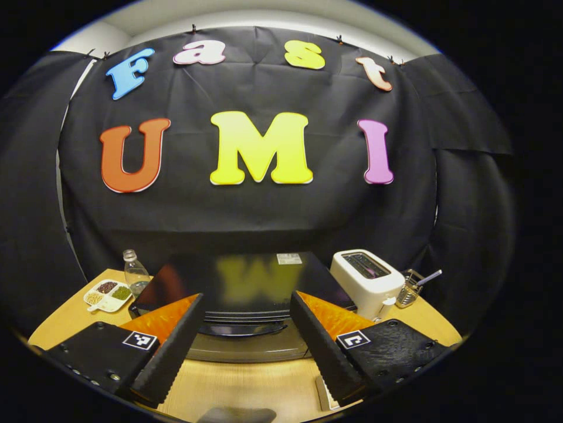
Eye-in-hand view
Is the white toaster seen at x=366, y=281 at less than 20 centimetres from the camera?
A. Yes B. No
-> B
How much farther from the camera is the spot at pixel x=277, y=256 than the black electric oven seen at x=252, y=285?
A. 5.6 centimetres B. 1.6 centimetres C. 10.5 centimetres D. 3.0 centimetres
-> C
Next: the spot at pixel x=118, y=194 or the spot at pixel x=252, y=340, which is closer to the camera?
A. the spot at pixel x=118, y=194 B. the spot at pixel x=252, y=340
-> B
